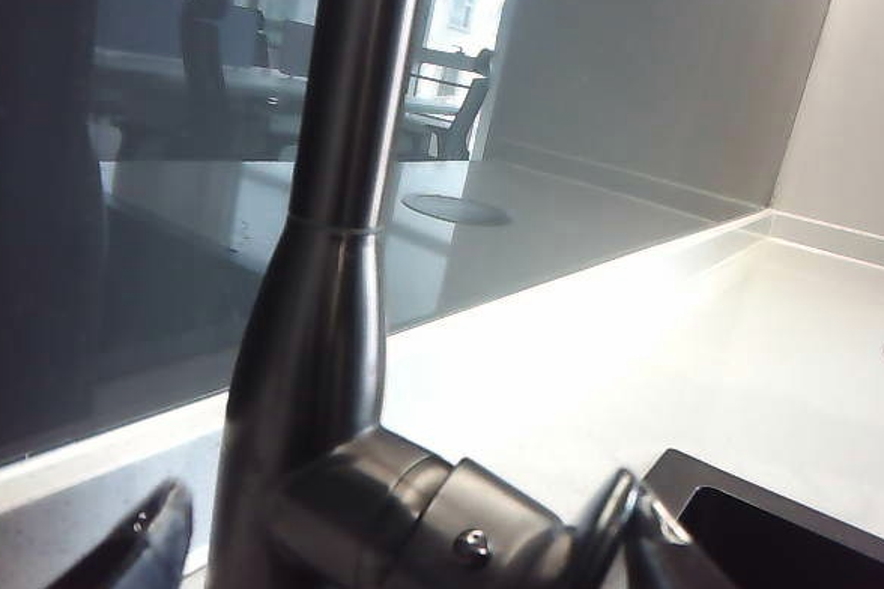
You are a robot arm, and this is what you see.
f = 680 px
Right now, the round metal cover at pixel x=450, y=209 is 28.0 cm from the gripper tips.
